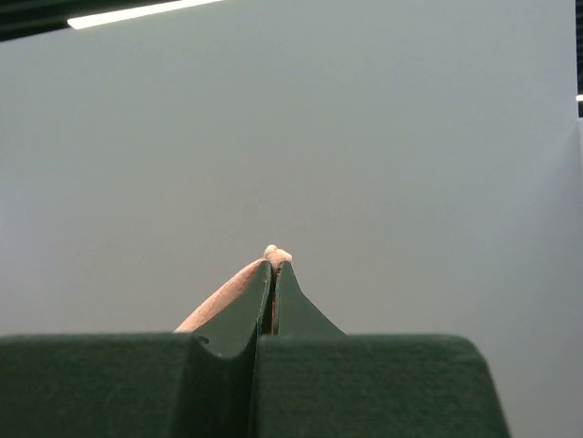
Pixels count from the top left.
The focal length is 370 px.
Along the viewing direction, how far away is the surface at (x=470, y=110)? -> Measured from the camera, the surface at (x=470, y=110) is 61.7 centimeters away.
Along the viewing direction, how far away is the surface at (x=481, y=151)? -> Measured from the camera, the surface at (x=481, y=151) is 62.3 centimeters away.
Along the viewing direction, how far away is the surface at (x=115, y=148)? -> Measured from the camera, the surface at (x=115, y=148) is 63.7 centimeters away.
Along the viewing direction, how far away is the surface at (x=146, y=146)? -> Measured from the camera, the surface at (x=146, y=146) is 63.4 centimeters away.
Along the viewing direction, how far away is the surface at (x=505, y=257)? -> Measured from the camera, the surface at (x=505, y=257) is 63.2 centimeters away.
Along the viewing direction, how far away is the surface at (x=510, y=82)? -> Measured from the camera, the surface at (x=510, y=82) is 61.2 centimeters away.
